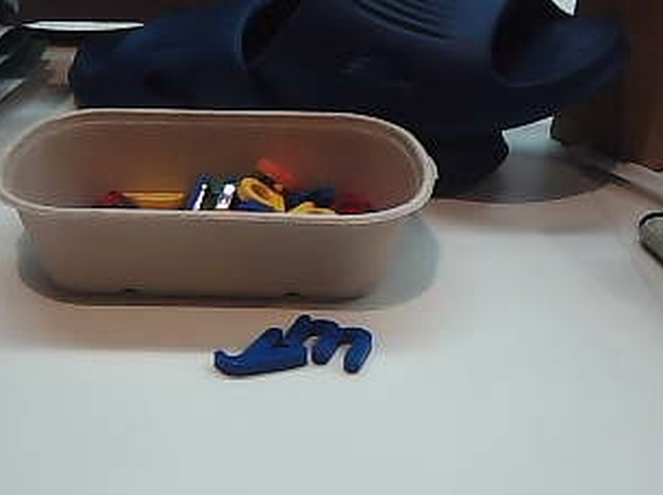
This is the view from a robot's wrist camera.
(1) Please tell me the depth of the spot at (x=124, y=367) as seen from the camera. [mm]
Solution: 377 mm
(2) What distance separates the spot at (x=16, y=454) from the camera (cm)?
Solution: 33.1 cm
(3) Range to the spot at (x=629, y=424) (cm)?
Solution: 36.3 cm
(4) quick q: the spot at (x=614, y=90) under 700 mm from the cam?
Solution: yes
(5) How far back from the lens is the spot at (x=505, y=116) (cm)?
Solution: 48.4 cm
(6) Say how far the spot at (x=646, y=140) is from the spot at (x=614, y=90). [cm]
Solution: 3.2 cm
